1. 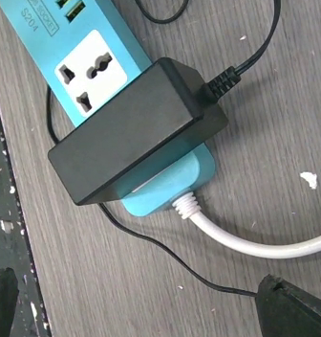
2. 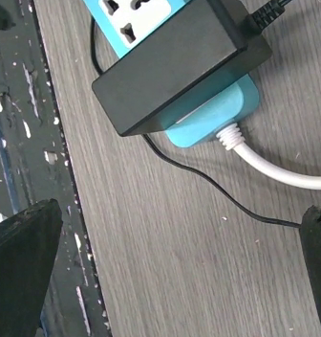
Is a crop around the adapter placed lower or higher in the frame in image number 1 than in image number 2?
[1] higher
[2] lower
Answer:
[2]
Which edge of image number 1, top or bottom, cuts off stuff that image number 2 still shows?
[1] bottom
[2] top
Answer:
[1]
